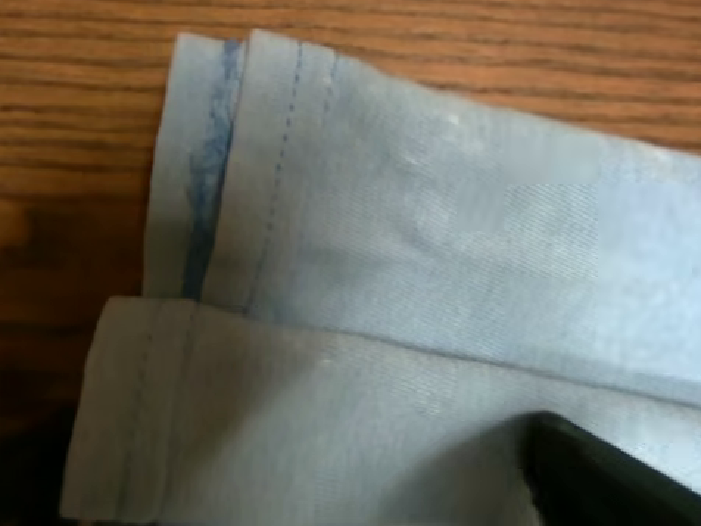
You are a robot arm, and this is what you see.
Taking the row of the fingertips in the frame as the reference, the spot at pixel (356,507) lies below it.
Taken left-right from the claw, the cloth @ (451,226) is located 1 inch to the right.
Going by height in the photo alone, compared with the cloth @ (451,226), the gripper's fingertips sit lower.
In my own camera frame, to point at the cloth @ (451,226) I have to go up.
